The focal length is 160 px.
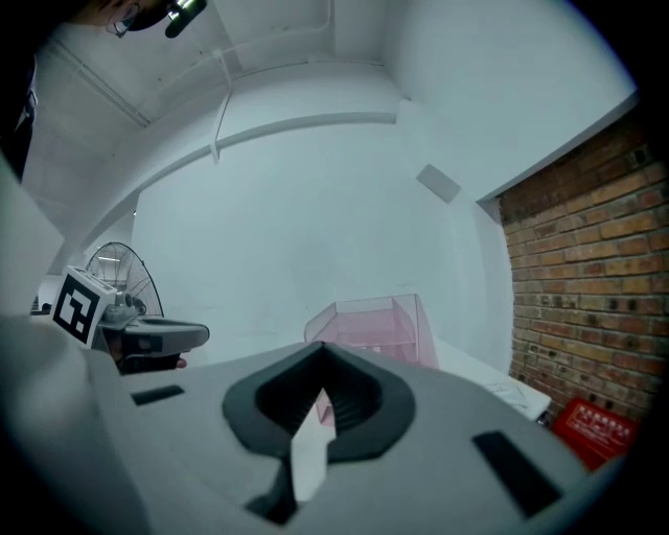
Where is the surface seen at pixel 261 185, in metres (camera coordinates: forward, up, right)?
(0.772, 0.451, -0.377)

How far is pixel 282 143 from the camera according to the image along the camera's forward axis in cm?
78.9

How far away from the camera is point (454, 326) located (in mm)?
663

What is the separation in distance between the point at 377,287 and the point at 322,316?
35.2 cm

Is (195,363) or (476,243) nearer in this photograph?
(476,243)

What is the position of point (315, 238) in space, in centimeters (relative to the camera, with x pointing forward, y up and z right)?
(73.9, 13.7, -7.3)

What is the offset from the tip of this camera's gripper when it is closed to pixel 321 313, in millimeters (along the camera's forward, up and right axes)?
(343, -83, -20)

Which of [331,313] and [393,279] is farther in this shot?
[393,279]

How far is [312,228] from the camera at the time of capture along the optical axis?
0.743 meters

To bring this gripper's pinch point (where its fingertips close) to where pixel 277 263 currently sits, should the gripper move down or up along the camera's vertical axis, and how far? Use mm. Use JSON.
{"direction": "up", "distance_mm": 71}

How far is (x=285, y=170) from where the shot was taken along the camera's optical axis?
773 mm

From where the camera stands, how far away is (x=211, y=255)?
0.760 m

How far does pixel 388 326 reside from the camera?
21.83 inches

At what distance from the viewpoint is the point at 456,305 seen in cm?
67.5

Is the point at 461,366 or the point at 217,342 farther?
the point at 217,342

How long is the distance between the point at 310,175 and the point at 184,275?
959 mm

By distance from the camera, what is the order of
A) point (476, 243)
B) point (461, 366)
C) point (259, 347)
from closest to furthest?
point (461, 366), point (476, 243), point (259, 347)

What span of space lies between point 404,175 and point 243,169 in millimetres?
927

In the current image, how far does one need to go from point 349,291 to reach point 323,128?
3.233ft

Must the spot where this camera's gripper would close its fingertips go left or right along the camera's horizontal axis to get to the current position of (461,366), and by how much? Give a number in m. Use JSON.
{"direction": "right", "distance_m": 0.471}

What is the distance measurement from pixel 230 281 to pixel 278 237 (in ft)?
1.138

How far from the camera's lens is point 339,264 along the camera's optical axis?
2.375 ft

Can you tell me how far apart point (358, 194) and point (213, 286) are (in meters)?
0.910

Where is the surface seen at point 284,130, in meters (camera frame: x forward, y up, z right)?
(0.796, 0.874, -0.290)

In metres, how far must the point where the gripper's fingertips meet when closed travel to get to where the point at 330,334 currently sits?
0.436

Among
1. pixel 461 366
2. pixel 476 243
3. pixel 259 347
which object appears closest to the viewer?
pixel 461 366

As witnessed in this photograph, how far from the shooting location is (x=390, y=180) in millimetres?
746
